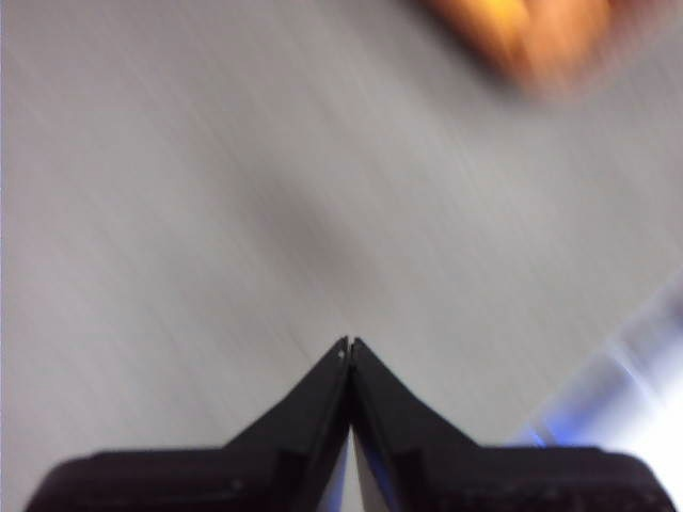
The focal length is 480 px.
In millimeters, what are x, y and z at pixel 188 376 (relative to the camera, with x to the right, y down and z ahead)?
(-127, 94, 384)

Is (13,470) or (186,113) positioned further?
(186,113)

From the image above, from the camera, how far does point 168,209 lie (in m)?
0.439

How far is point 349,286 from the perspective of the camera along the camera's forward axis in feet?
1.309

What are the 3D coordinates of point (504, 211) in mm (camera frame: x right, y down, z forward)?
(130, -38, 408)

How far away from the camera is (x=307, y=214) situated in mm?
424

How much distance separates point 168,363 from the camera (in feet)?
1.276

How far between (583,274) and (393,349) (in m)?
0.161

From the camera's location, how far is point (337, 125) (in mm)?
453

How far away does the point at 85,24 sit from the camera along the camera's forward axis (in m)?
0.518

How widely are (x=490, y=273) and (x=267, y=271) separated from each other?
0.184 metres

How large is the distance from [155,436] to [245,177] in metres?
0.228

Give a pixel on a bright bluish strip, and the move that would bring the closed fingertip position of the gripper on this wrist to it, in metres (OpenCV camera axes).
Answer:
(619, 384), offset (0.196, 0.066, 0.222)

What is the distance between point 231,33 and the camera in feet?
1.636

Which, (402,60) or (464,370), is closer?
(464,370)

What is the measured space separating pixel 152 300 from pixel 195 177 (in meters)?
0.119

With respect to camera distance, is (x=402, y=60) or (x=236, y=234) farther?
(x=402, y=60)

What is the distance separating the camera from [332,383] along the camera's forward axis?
0.341 ft
